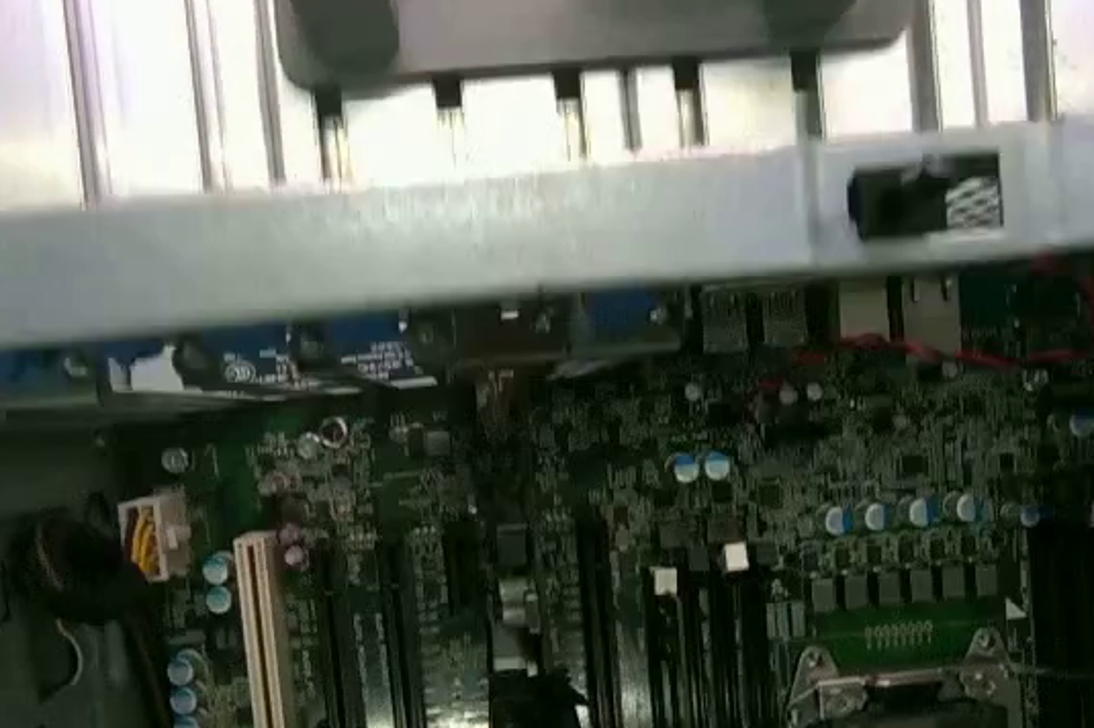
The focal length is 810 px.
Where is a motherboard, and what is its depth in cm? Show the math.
Location: (745, 532)
Edge pixels: (126, 541), (1034, 568)
Apparent size = √((1034 − 126)² + (568 − 541)²) = 908 px
Real size ≈ 27.5 cm
Depth = focal length × real size ÷ apparent size = 810 × 27.5 ÷ 908 = 24.5 cm
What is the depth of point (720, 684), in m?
0.252
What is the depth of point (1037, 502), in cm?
25.2
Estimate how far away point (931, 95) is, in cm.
27.0
